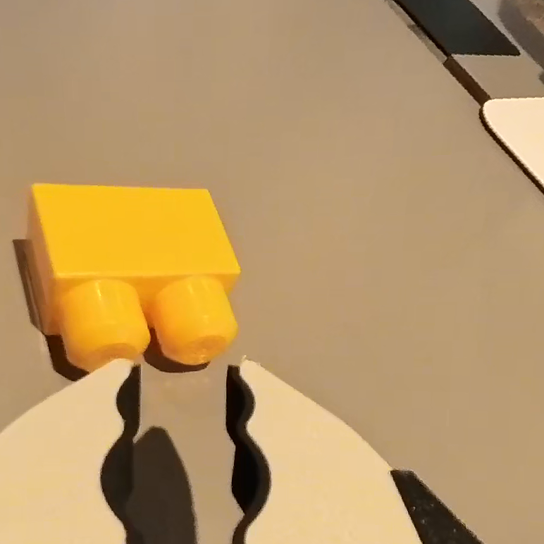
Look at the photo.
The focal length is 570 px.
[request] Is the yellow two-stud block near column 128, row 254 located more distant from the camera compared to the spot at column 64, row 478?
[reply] Yes
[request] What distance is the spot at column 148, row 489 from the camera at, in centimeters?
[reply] The spot at column 148, row 489 sits 16.1 cm from the camera.
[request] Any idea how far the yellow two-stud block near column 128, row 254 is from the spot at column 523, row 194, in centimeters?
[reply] Straight-line distance, the yellow two-stud block near column 128, row 254 to the spot at column 523, row 194: 28.8 cm.
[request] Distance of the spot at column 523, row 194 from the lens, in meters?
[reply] The estimated depth of the spot at column 523, row 194 from the camera is 0.391 m.
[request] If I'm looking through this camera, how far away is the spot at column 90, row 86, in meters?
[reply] Along the camera's viewing axis, the spot at column 90, row 86 is 0.283 m out.
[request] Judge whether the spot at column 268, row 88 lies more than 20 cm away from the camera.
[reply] Yes
